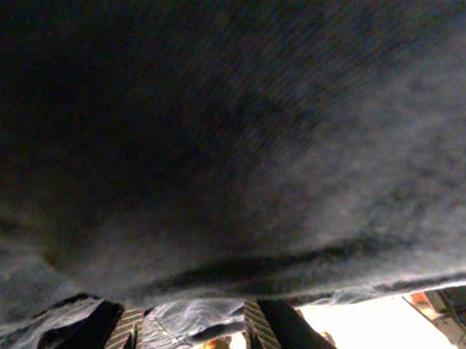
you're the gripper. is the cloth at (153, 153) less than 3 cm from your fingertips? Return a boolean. false
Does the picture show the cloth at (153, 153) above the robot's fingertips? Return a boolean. true
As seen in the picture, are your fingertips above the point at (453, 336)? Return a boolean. true
